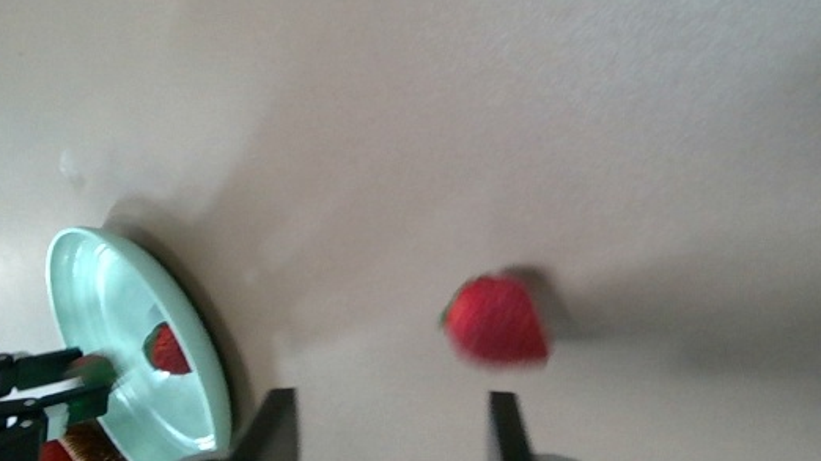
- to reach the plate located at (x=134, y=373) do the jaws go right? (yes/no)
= no
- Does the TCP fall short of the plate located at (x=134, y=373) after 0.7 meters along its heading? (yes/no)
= no
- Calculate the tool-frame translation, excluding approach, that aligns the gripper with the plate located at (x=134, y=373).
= 0.223 meters left, 0.111 meters down
